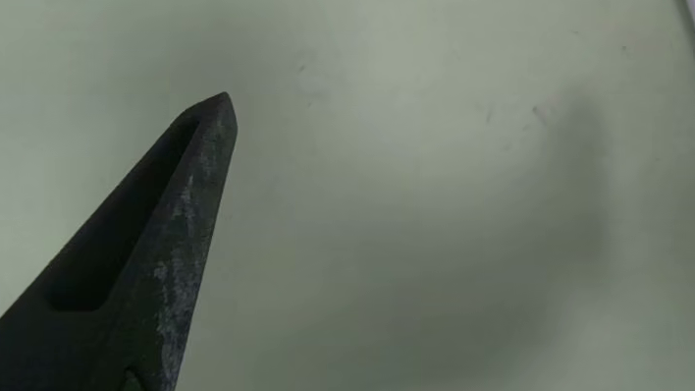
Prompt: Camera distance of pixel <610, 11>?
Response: It's about 17.0 cm away.

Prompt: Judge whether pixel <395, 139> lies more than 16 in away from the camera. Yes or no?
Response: No

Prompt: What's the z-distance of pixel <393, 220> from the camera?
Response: Somewhere near 18.0 cm.

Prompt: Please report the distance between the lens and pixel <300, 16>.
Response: I'd estimate 18.8 cm.

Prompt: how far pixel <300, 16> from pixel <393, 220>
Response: Approximately 6.7 cm.

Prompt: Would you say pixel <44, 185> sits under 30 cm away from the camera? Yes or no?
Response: Yes

